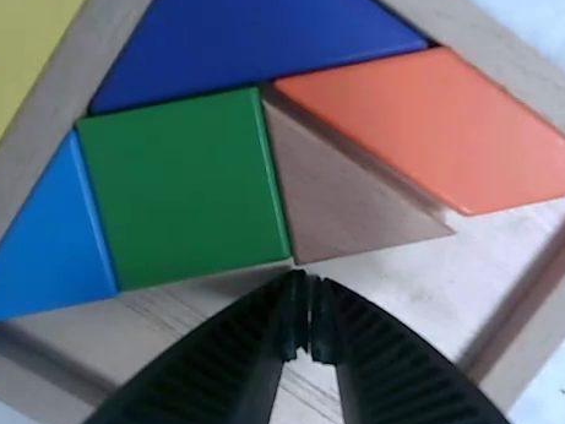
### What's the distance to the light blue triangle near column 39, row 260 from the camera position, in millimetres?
116 mm

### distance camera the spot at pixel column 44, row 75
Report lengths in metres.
0.111 m

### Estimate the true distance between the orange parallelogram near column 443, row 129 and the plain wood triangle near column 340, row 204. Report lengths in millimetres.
26 mm

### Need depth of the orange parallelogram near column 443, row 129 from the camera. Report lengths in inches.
4.3 in

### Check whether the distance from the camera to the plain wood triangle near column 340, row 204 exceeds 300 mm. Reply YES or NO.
NO

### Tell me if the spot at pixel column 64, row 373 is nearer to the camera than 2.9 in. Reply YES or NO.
NO

